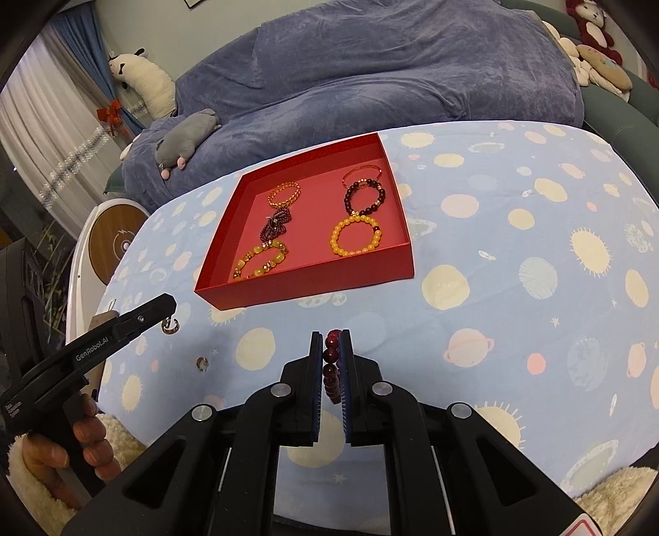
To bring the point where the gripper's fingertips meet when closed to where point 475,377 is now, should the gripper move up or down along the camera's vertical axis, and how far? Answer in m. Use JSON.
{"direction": "down", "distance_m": 0.043}

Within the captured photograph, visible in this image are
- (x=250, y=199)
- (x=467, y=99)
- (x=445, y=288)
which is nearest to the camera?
(x=445, y=288)

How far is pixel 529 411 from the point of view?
0.134m

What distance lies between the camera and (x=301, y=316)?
26.0 centimetres

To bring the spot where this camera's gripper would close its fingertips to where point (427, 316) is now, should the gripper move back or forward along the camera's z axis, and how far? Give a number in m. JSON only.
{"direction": "forward", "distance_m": 0.085}

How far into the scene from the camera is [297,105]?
0.875 meters

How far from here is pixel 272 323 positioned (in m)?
0.267

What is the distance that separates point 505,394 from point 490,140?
393 mm

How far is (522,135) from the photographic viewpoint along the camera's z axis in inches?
12.32

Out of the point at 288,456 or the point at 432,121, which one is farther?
the point at 432,121

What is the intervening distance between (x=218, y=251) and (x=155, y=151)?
115.4cm

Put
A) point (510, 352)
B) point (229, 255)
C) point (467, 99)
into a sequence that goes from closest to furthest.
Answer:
point (510, 352), point (229, 255), point (467, 99)

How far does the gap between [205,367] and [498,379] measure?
30.1cm

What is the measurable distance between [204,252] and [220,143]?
824 mm

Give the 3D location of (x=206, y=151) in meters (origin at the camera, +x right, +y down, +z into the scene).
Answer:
(-0.570, -0.574, 0.964)

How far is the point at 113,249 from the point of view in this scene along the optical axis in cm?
89.2

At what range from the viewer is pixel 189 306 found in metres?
0.334

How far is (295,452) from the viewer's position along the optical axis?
0.596ft

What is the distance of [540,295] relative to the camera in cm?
18.0

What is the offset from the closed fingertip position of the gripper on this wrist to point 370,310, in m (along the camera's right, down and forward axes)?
(0.036, -0.006, 0.109)

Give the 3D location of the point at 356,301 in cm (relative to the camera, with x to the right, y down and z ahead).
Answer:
(2.5, 2.3, 24.9)

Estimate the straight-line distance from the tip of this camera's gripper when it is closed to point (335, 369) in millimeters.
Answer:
13

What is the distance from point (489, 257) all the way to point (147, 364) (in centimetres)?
47.3

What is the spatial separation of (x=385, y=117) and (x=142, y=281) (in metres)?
0.867

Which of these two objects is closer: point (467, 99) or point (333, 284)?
point (333, 284)

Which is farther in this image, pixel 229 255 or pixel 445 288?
pixel 229 255

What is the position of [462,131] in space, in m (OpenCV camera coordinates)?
(0.239, -0.265, 0.363)
